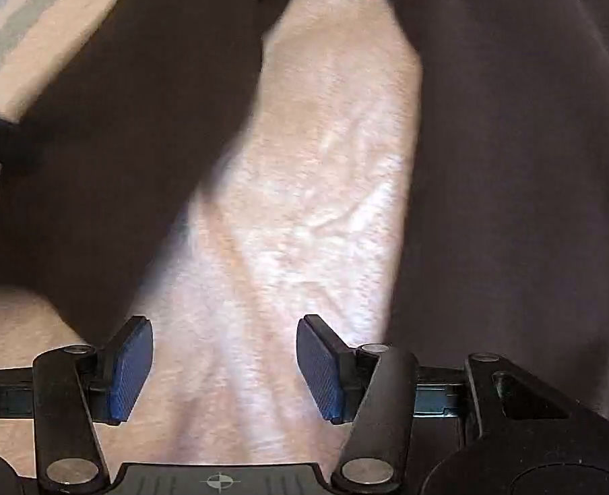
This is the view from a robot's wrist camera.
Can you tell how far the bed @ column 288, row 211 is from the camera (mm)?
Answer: It's 254 millimetres away.
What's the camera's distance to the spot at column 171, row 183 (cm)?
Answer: Maybe 26.9 centimetres.
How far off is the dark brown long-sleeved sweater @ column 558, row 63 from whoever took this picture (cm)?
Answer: I'd say 24.8 centimetres.
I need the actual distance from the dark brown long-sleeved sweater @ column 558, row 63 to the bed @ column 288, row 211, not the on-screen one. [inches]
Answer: About 7.0 inches, straight-line.
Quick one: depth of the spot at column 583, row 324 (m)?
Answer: The spot at column 583, row 324 sits about 0.205 metres away.
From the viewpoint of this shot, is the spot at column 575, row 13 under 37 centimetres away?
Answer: yes
